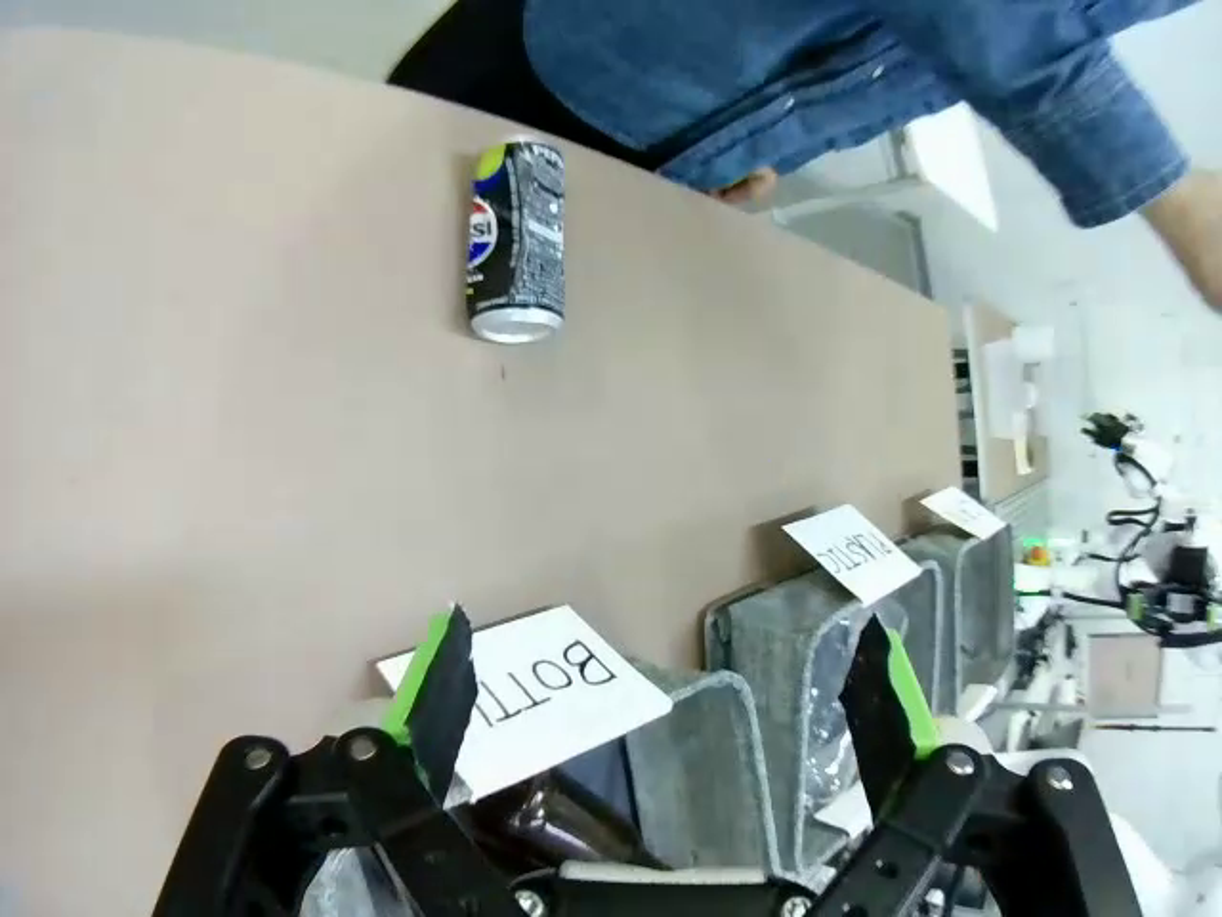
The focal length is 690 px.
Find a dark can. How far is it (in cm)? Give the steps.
Pixel: (516, 243)
Endpoints: (468, 241), (564, 241)
Size in pixels = 564 − 468 = 96 px
Physical size ≈ 5.6 cm
Depth = focal length × physical size ÷ size in pixels = 690 × 5.6 ÷ 96 = 40.2 cm
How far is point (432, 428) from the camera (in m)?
0.378
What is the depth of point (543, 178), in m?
0.377
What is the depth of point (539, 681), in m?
0.356
